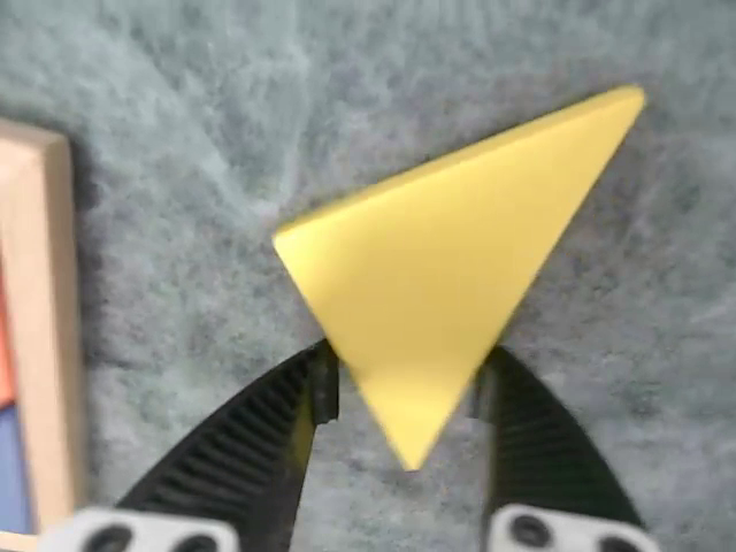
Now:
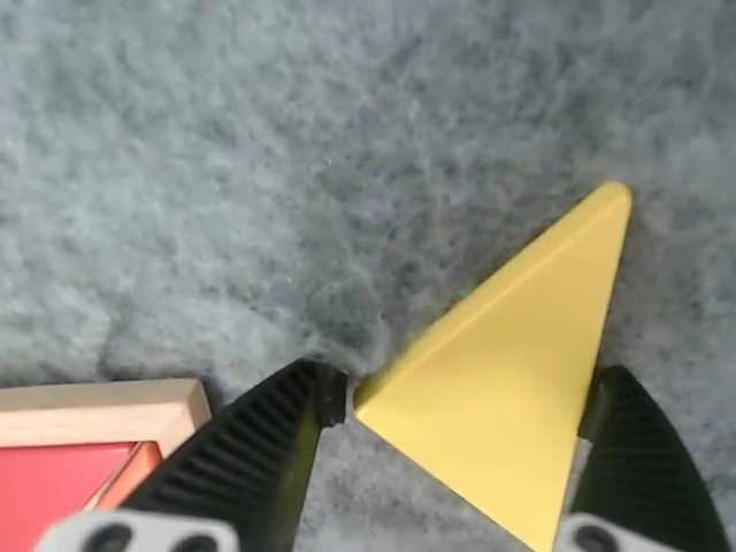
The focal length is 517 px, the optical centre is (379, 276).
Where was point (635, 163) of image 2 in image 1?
[624, 32]
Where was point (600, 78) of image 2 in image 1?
out of view
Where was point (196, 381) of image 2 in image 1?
[61, 137]
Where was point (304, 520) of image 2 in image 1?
[150, 353]
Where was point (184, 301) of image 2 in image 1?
[73, 27]
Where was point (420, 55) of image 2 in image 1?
out of view
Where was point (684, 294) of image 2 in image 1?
[618, 205]
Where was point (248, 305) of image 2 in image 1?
[151, 58]
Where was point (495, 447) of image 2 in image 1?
[383, 311]
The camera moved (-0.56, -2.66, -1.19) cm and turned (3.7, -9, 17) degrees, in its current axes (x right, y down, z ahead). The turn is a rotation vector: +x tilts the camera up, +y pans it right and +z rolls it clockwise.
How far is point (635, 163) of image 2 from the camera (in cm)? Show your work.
Match in image 1: (624, 32)
Lens distortion: small
Corrected for the turn = (624, 32) rotated by (-3.7, 9, -17) degrees = (636, -21)
Shift in y = -21 - 163 = -184 px
Pixels from centre = -21 - 276 = -297 px
Depth = (focal length * move down - pixels from centre * move ahead) / shift = (517 * (-2.66) - (-297) * (-1.19)) / (-184) = (-1375.22 - 353.43) / (-184) = -1728.65 / (-184) = 9.4 cm
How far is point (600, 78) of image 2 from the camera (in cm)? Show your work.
Match in image 1: out of view, so can't triangulate
Depth ~ 8.9 cm
